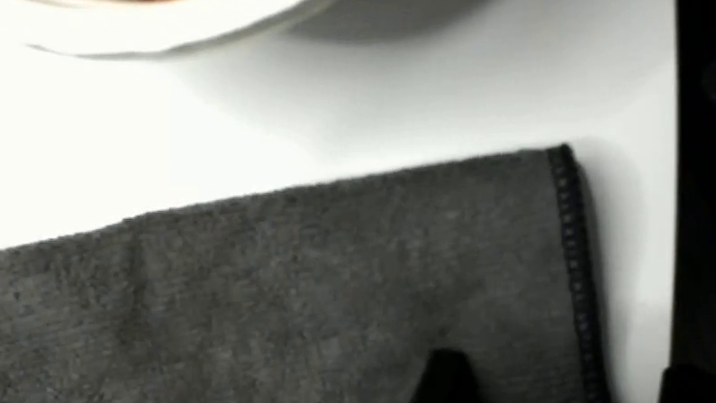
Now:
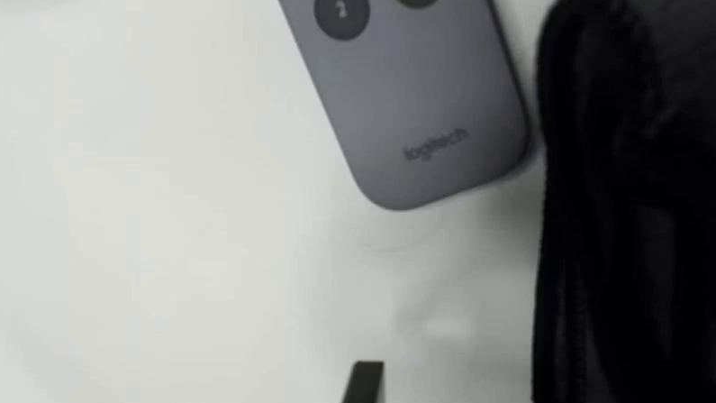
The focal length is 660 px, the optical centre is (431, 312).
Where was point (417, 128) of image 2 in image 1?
out of view
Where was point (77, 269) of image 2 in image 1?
out of view
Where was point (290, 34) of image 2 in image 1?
out of view
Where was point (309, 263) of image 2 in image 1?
out of view
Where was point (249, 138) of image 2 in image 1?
out of view
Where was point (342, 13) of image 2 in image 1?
out of view
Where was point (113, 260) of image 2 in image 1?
out of view
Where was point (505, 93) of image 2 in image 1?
out of view
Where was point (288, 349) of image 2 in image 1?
out of view
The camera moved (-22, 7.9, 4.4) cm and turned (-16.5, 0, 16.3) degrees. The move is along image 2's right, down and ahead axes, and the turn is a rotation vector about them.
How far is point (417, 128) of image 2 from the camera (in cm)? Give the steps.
Same point in image 1: out of view, so can't triangulate
Estimated depth ≈ 16.7 cm
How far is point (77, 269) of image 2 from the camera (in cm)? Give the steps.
Same point in image 1: out of view, so can't triangulate
Estimated depth ≈ 19.9 cm
